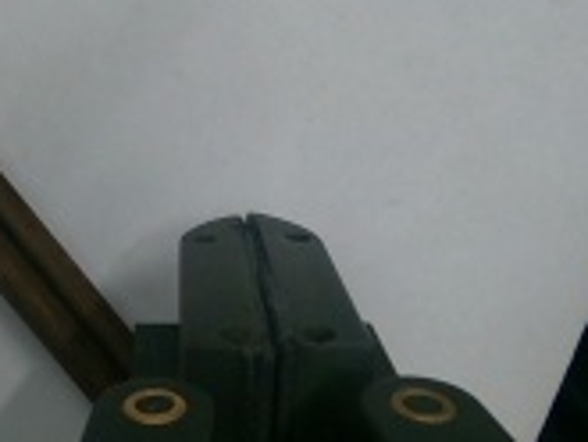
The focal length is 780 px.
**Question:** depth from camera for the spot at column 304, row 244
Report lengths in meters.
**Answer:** 0.097 m

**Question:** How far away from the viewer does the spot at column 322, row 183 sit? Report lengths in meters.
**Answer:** 0.128 m

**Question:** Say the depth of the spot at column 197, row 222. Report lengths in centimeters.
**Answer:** 12.0 cm

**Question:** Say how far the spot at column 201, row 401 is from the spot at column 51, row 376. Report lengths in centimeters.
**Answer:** 4.4 cm

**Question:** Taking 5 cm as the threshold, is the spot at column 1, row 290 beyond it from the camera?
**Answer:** Yes

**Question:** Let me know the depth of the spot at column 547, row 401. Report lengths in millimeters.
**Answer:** 126 mm

